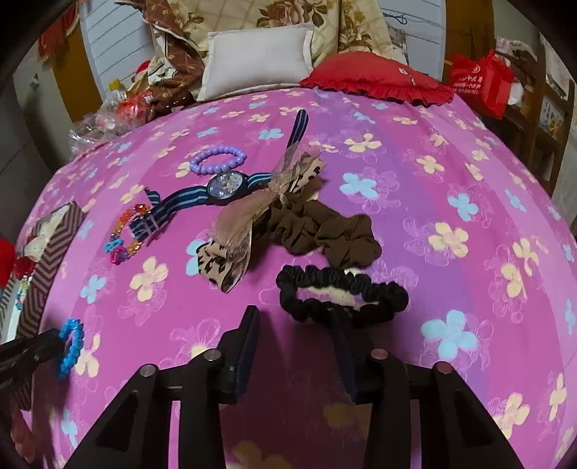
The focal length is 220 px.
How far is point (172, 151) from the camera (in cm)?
30.0
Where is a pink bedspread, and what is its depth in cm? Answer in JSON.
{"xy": [481, 251], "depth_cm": 14.0}
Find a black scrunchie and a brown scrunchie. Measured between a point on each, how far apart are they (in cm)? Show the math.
Black scrunchie: at (391, 297), depth: about 12.0 cm
Brown scrunchie: at (301, 225), depth: about 14.1 cm
Gap across the image: about 6.8 cm
Depth gap = 14.1 - 12.0 = 2.1 cm
Distance = sqrt(gap across the image^2 + depth gap^2) = sqrt(6.8^2 + 2.1^2) = 7.1 cm
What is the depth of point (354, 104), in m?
0.33
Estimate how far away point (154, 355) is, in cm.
12.2
